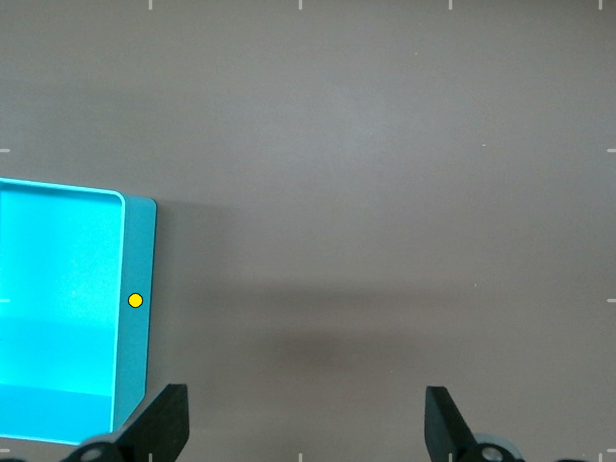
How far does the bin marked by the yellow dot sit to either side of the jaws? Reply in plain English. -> It comes to 24 centimetres to the left.
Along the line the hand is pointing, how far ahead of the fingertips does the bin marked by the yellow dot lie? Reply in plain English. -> The bin marked by the yellow dot is 33 centimetres ahead.
